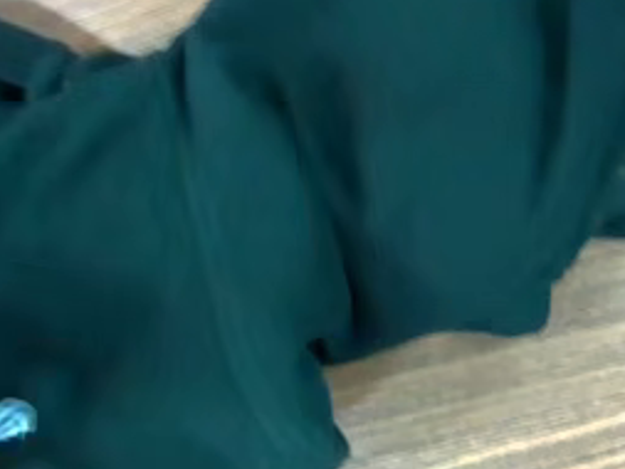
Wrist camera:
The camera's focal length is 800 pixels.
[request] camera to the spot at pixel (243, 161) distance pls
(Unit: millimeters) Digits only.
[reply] 215
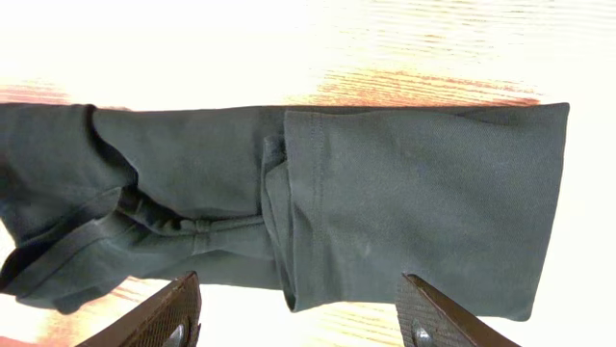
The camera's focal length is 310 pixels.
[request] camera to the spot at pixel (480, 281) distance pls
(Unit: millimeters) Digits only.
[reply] 193
